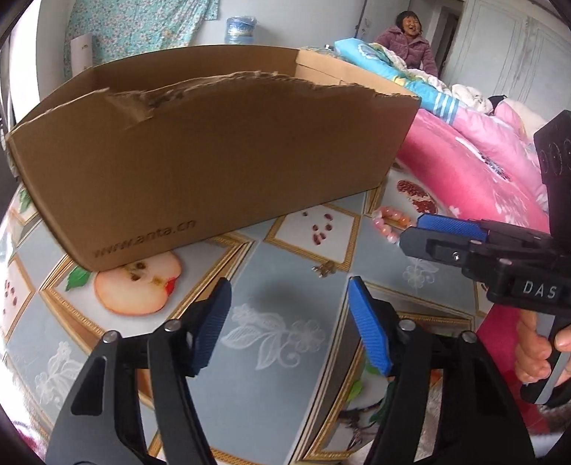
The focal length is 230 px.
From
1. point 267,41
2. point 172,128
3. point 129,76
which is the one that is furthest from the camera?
point 267,41

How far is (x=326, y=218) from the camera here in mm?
194

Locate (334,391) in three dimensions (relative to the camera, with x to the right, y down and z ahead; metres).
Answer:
(0.027, 0.090, 0.104)

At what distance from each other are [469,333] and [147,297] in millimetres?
169

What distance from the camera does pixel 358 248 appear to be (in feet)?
0.584

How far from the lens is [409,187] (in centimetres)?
25.1

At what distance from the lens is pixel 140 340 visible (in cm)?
6.7

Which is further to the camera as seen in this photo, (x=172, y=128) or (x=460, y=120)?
(x=460, y=120)

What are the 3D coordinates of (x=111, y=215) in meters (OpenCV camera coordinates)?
(-0.096, -0.008, 0.098)

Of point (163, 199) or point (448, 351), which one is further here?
point (163, 199)

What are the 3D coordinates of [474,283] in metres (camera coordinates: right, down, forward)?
(0.193, 0.054, 0.170)

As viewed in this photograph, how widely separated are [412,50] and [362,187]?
1.912 metres

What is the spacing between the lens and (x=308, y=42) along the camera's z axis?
1.709 m

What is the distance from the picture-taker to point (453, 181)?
0.283m

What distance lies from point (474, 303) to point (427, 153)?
10.47 inches

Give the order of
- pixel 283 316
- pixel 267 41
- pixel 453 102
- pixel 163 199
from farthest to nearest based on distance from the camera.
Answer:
pixel 267 41
pixel 453 102
pixel 283 316
pixel 163 199

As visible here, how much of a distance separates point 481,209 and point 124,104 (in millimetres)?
408

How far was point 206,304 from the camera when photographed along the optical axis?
0.287 ft

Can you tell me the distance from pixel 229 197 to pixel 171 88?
0.078 metres

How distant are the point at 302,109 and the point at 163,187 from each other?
8.6 centimetres

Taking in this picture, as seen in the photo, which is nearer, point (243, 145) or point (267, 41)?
point (243, 145)

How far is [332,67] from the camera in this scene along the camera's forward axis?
0.230 metres

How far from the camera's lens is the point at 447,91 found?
66.6 centimetres
